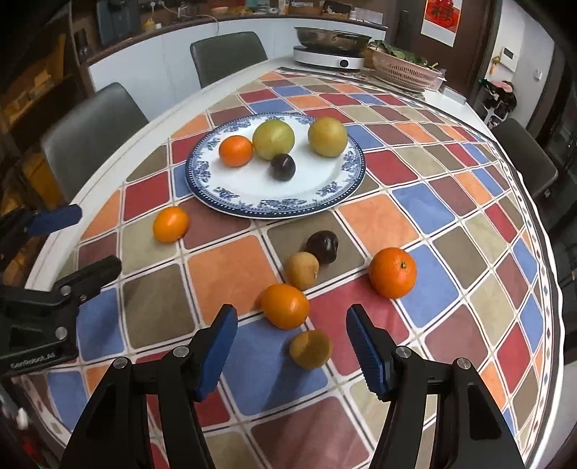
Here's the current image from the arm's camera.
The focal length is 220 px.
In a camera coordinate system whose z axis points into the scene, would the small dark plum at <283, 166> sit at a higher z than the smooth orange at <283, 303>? Yes.
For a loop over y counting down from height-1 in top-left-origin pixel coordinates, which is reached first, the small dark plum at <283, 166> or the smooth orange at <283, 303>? The smooth orange.
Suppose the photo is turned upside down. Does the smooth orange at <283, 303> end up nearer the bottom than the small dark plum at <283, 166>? No.
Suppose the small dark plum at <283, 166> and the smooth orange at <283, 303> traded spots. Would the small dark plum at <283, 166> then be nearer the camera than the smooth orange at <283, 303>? Yes.
